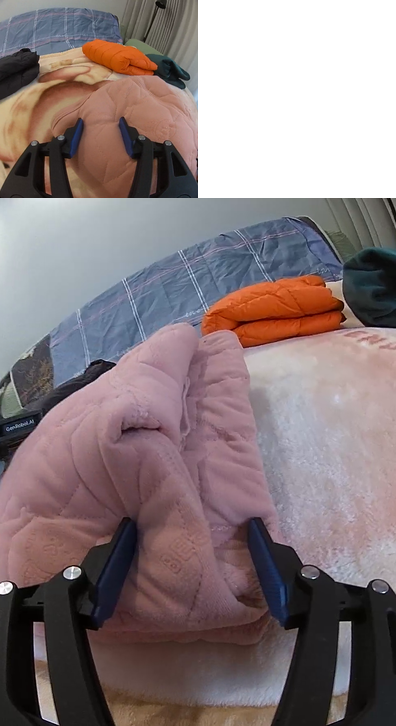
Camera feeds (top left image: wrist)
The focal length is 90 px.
Query: Pixel [31, 75] closer than 12 in to the lens? True or false?
Result: True.
Query: In terms of distance from the camera, does the pink quilted garment at [138, 106] exceed pixel [111, 172]? True or false?
Result: True.
Query: Would pixel [175, 92] be farther from the viewpoint than pixel [106, 138]? True or false?
Result: True.
Query: distance camera pixel [130, 90]
In inches, please.
Result: 5.8 in.
Query: How far back from the lens is pixel [159, 44]? In inches, please.
Result: 32.7 in.
Query: Based on this photo, what's the distance between pixel [111, 172] and the pink quilted garment at [138, 106]? In inches, please.
Result: 3.7 in.
Query: What is the distance between the camera and pixel [36, 107]? In inches, please.
Result: 6.9 in.
Query: What's the spatial distance between pixel [31, 75] and pixel [36, 107]? In inches, please.
Result: 4.1 in.
